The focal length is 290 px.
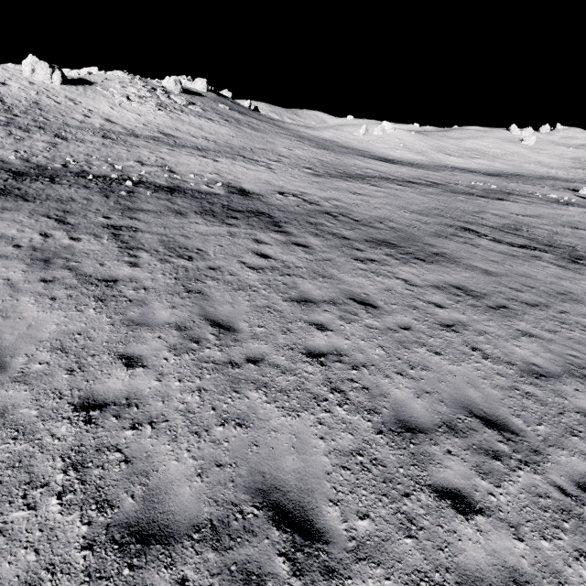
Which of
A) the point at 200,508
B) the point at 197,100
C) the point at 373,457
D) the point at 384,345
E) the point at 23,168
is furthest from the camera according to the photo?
the point at 197,100

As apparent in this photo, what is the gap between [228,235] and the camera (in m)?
11.5

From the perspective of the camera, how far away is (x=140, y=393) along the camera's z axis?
5004 mm

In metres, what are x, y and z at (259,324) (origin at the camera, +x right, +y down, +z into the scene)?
(-0.80, 0.76, 7.02)

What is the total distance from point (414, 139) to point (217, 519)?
3349 inches

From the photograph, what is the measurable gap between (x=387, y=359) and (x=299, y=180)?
63.7 feet

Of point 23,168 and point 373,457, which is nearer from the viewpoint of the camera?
point 373,457

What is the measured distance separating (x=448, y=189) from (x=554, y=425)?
1117 inches

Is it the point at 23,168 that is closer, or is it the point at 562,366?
the point at 562,366

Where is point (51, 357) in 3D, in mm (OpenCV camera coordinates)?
(-4439, 1188, 5391)

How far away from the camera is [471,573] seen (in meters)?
3.49

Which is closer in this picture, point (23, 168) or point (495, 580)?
point (495, 580)

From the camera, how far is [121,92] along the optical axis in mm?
38625

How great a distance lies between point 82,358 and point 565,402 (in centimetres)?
969

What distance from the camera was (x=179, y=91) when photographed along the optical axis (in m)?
51.2

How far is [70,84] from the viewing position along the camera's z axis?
1432 inches

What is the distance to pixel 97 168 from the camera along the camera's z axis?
1778cm

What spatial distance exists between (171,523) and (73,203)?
43.7 feet

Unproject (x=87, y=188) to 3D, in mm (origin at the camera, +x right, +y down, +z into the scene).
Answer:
(-10030, -5116, 14297)

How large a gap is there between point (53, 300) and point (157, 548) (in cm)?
594

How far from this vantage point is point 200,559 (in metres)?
3.28

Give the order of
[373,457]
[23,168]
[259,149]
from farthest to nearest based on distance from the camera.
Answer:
[259,149]
[23,168]
[373,457]

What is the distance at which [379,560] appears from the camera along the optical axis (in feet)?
11.4
